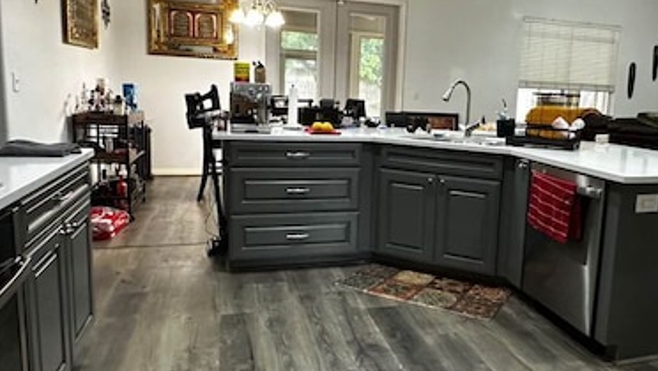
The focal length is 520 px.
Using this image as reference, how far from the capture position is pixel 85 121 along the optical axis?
4494 millimetres

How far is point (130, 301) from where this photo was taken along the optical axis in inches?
119

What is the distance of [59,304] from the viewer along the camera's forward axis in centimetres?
198

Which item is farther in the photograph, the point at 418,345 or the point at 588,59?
the point at 588,59

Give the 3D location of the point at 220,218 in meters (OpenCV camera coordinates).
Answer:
(-0.77, 0.23, 4.01)

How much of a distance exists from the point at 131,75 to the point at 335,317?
4824 mm

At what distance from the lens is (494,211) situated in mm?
3016

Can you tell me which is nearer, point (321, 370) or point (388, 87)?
point (321, 370)

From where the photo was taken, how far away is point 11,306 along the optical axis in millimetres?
1565

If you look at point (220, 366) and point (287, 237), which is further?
point (287, 237)

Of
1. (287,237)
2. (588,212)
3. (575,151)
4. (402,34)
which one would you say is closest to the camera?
(588,212)

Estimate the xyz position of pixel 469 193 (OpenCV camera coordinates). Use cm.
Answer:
(87, 5, 308)

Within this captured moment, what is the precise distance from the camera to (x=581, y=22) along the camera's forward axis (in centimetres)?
738

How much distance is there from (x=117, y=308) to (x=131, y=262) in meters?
0.75

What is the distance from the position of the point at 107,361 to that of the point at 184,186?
3921 millimetres

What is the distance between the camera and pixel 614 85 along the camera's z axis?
765 cm

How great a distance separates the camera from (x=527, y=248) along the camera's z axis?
2797 millimetres

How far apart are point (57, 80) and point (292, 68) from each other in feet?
10.6

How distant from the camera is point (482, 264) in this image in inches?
122

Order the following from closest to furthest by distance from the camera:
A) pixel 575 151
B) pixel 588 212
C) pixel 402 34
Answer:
pixel 588 212 < pixel 575 151 < pixel 402 34

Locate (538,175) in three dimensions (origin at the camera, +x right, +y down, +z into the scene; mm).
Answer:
(1107, -51, 2596)

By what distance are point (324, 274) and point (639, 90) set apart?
6987 mm

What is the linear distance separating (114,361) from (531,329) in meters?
1.94
